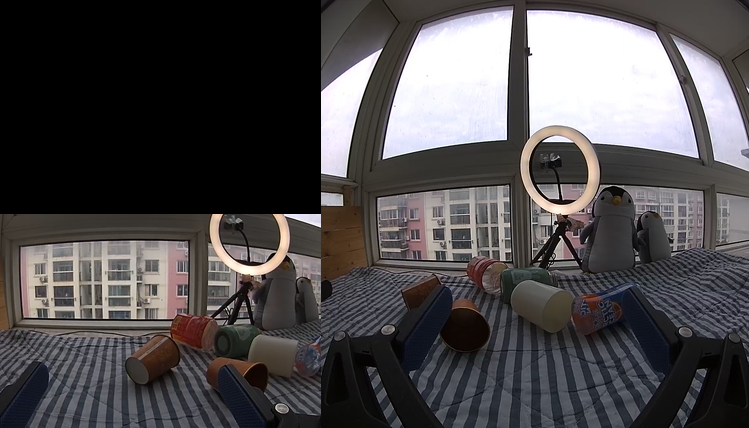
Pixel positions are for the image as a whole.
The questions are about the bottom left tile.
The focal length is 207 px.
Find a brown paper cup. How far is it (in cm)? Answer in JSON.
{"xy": [153, 359], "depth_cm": 33.5}
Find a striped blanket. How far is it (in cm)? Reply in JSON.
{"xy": [82, 408], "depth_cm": 26.4}
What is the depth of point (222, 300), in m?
0.739
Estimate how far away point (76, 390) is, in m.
0.312
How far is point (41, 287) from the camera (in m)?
0.742
